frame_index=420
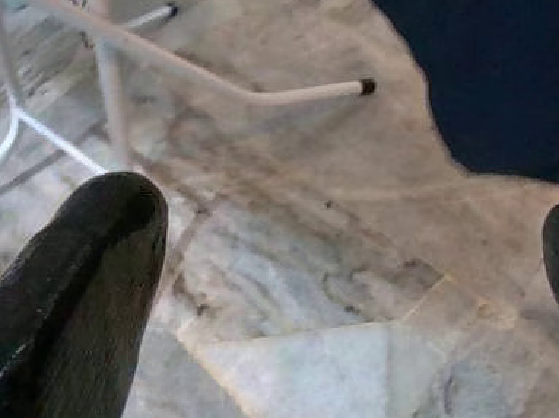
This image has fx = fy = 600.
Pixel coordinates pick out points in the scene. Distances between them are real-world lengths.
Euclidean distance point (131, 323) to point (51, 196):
111.8 cm
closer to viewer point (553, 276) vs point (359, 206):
point (553, 276)
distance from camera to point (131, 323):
8.7 cm
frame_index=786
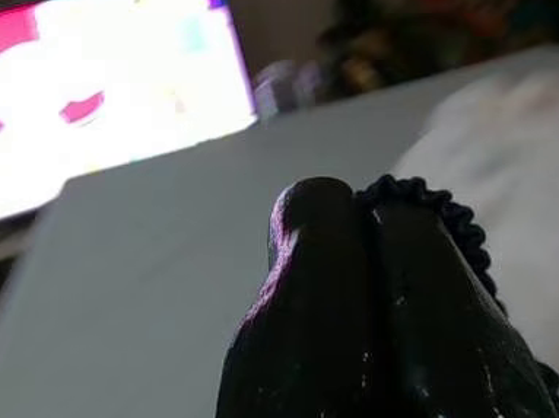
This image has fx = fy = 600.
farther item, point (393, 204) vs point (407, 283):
point (393, 204)
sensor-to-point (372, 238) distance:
8.1 cm
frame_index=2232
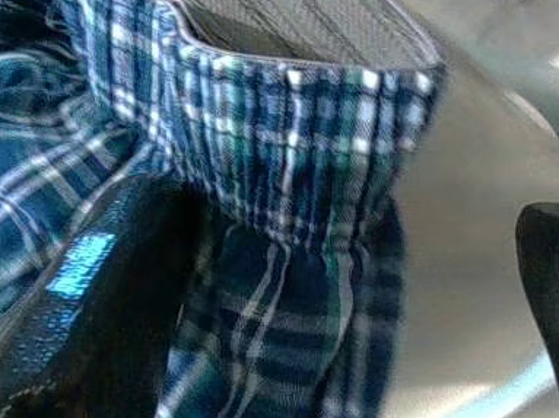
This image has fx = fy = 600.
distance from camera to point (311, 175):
8.4 cm
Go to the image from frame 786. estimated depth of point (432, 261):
7.1 cm
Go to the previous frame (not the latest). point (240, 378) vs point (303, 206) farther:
point (303, 206)
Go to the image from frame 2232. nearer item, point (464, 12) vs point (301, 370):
point (301, 370)
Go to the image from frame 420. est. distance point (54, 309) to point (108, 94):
76.7 cm
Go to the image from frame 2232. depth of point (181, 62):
8.5 cm
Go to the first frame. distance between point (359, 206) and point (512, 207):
22.5 cm
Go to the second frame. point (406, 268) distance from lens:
7.1 cm
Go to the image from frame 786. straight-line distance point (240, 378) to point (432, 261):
2.6 cm
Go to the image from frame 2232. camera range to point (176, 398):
9.6 cm
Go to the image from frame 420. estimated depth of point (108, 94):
78.7 cm
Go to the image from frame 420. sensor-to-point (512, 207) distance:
83.3 cm
